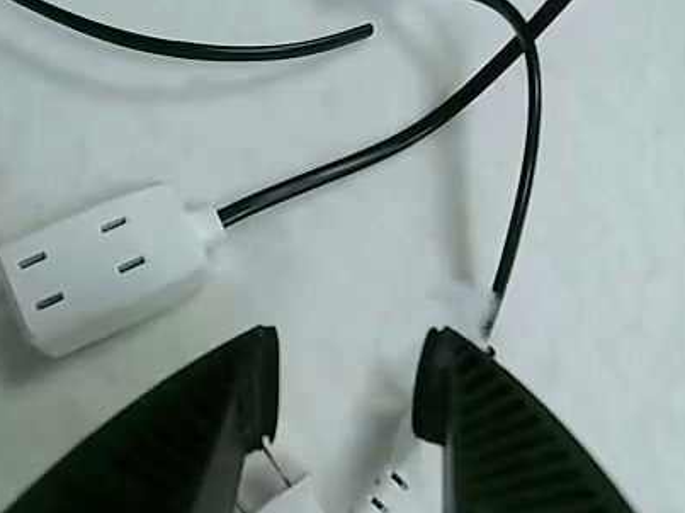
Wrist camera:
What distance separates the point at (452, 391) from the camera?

Around 4.8 inches.

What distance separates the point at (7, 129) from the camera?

Around 8.8 inches.

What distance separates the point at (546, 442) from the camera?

Around 4.3 inches.

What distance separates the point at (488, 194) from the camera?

Around 8.7 inches.

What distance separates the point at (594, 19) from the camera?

Around 9.5 inches.

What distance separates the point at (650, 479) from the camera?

Around 7.8 inches.

